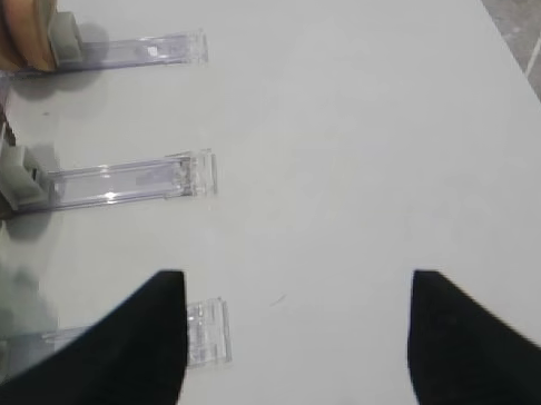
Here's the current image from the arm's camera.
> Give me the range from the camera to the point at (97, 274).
33.2 cm
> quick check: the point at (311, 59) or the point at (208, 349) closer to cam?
The point at (208, 349)
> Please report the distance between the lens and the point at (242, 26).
48.0 cm
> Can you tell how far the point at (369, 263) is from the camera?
33.7 cm
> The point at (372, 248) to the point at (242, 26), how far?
24.7 cm
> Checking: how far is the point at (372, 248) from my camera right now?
34.4 cm
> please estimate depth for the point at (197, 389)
29.1 cm
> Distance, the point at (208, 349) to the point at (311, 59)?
26.0 cm
